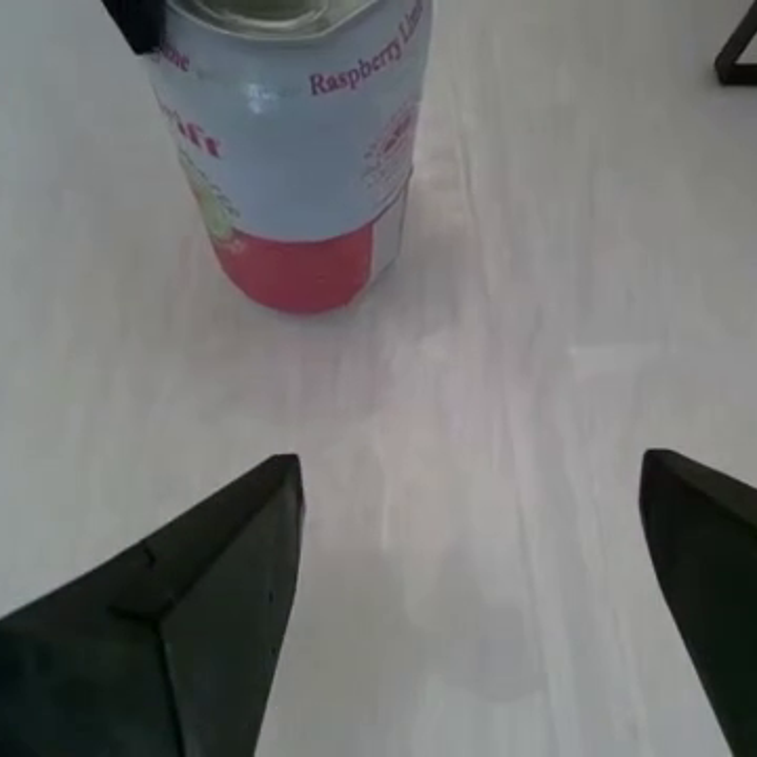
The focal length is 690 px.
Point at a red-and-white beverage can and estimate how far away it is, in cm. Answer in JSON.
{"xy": [289, 76], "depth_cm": 13.6}
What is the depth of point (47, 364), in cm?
22.5
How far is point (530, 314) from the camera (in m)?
0.246
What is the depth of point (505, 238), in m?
0.255
